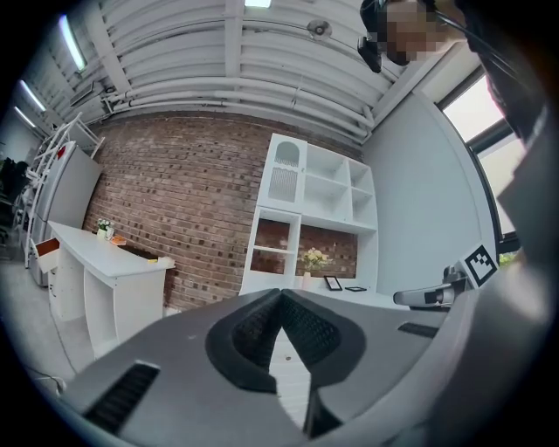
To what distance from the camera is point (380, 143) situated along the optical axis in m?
1.305

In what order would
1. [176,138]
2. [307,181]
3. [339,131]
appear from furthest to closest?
[339,131], [176,138], [307,181]

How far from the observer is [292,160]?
91.5 centimetres

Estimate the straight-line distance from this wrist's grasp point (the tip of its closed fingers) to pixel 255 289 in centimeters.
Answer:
68.2

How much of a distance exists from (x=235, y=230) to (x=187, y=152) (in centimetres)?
96.3

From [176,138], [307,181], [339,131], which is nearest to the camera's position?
[307,181]

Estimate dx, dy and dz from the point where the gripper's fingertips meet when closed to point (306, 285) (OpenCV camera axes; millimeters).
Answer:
(184, 398, 751)

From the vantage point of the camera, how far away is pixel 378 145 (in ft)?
4.381

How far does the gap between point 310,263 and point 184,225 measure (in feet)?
3.391

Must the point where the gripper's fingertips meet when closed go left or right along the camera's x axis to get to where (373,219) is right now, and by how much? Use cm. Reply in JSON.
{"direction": "right", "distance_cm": 79.7}

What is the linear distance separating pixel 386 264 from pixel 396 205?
0.611m

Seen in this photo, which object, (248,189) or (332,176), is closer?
(248,189)

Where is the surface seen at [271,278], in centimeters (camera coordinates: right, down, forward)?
(-5.5, 41.2, 91.7)

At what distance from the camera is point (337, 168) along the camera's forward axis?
1176mm

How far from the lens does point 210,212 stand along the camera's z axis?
1019mm

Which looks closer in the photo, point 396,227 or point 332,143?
point 396,227

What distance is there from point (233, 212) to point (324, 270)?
93.4 centimetres

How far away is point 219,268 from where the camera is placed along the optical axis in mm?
942

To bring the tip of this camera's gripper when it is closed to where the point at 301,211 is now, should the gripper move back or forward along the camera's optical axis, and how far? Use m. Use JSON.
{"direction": "forward", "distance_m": 0.718}

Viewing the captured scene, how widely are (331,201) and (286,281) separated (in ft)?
2.684

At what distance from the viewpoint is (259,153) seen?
1.237 m

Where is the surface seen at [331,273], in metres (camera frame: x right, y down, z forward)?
(0.480, 0.475, 1.109)

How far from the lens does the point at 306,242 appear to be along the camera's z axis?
3.687 feet

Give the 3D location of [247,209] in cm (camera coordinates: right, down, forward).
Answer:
(-26.2, -10.7, 109.0)

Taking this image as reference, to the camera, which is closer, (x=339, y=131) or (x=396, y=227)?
(x=396, y=227)

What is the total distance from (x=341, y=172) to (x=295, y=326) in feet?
4.234

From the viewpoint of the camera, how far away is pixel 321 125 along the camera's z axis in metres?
1.335
